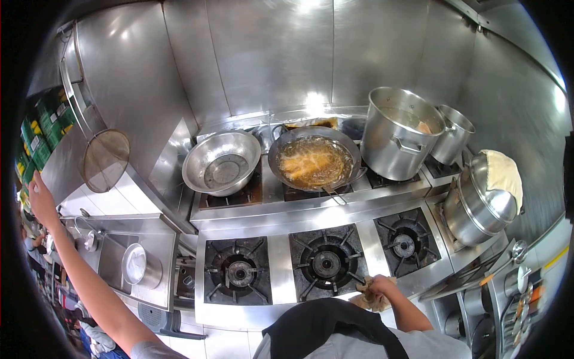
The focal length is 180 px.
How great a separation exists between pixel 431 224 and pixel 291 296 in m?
0.775

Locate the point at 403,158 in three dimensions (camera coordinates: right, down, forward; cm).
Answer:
(47.1, -8.4, 72.6)

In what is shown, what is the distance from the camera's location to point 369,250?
0.713 metres

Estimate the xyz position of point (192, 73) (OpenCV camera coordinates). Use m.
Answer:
(-0.597, -0.587, 0.791)

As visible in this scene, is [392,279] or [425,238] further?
[425,238]

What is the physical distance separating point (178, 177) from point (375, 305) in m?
0.996

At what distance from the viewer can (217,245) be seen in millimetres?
757

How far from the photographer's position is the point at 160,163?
1.844 feet

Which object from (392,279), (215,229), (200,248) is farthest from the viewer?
(215,229)

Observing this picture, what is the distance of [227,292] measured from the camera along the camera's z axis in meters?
0.620

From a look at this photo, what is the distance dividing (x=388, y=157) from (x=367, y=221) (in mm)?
309

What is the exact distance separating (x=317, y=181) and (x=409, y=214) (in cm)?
52.9

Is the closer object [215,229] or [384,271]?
[384,271]

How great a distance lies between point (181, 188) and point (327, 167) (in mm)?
665

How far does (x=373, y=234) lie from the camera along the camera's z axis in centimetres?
76.1

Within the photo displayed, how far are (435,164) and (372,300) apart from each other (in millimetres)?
834

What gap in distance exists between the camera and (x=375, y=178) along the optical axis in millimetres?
827

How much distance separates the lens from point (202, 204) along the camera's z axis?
76.5 centimetres

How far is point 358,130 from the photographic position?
1028 mm

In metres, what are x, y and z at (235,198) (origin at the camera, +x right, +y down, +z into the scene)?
(-0.283, 0.097, 0.795)

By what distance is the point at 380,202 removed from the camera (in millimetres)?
1005

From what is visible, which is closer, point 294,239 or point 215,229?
point 294,239

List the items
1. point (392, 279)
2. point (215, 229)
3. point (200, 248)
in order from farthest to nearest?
point (215, 229)
point (200, 248)
point (392, 279)
